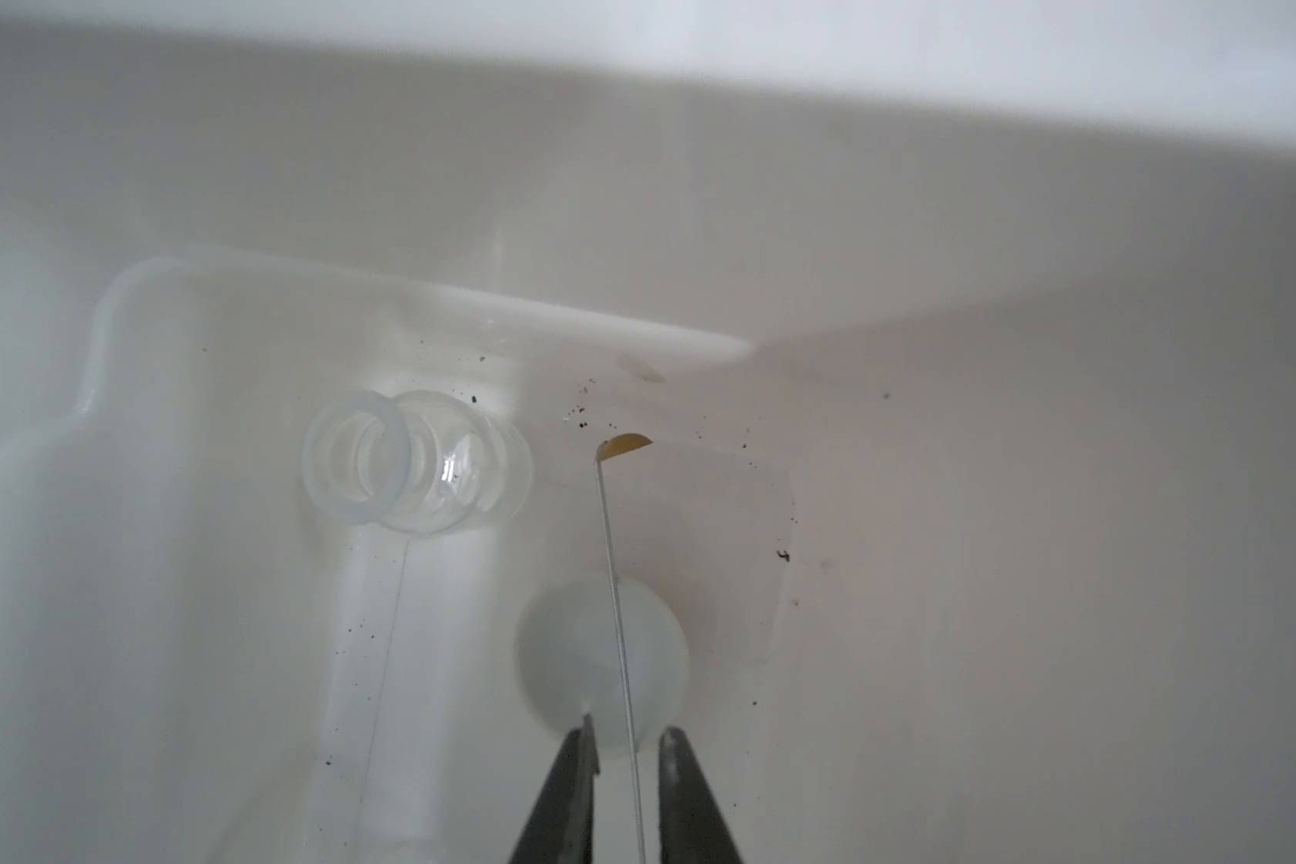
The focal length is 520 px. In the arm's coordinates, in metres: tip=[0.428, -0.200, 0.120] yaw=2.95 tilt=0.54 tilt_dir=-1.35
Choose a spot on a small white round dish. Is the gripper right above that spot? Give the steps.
Small white round dish: at (571, 658)
Where the gripper would land: (688, 607)
Offset right in the picture ≈ -0.040 m
Offset up in the picture ≈ -0.014 m
Picture right, in the arm's axes = (cos(yaw), sin(yaw)) = (cos(2.95), sin(2.95)) = (-0.982, 0.190)
Picture up, in the arm's axes = (-sin(yaw), cos(yaw)) = (-0.190, -0.982)
Move = offset right * picture right + offset up * picture up = -0.040 * (-0.982, 0.190) + (-0.014) * (-0.190, -0.982) = (0.042, 0.006) m
New position = tip + move = (0.428, -0.200) + (0.042, 0.006) = (0.470, -0.194) m
Length of the move = sqrt(0.042^2 + 0.006^2) = 0.042 m
Lined up (within 0.02 m)? 0.042 >= 0.02, so no
